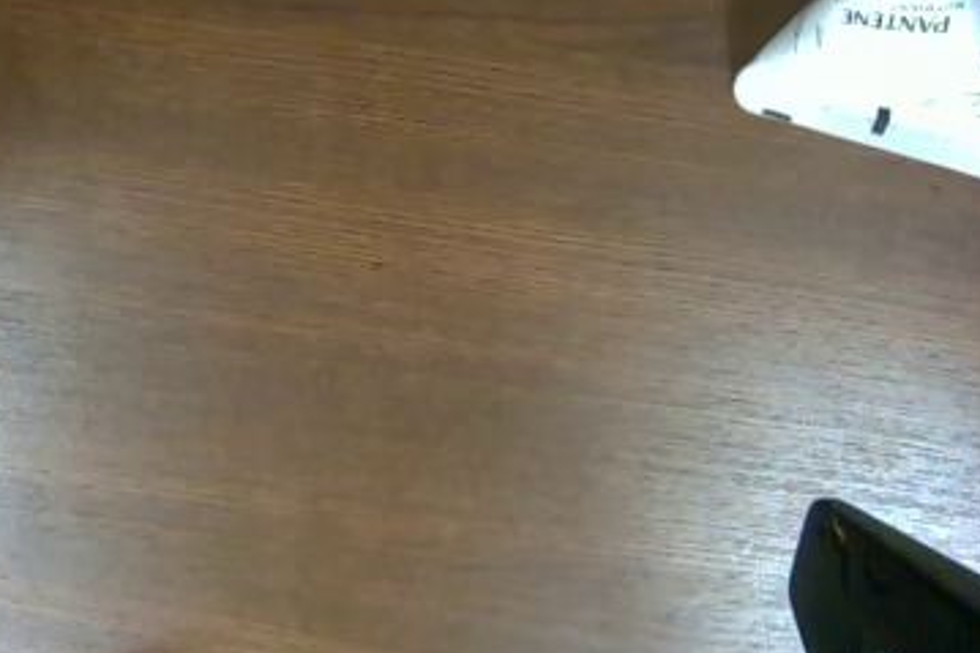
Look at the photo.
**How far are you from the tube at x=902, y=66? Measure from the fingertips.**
0.18 m.

